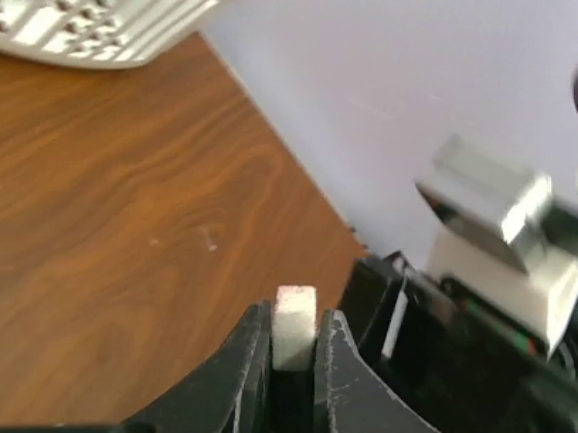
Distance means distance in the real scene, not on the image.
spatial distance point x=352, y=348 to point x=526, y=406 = 9.8 centimetres
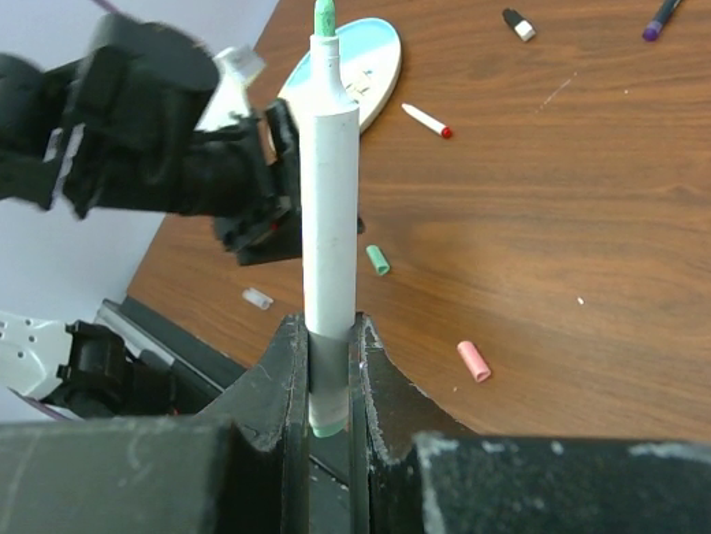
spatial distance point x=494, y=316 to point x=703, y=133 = 19.0 centimetres
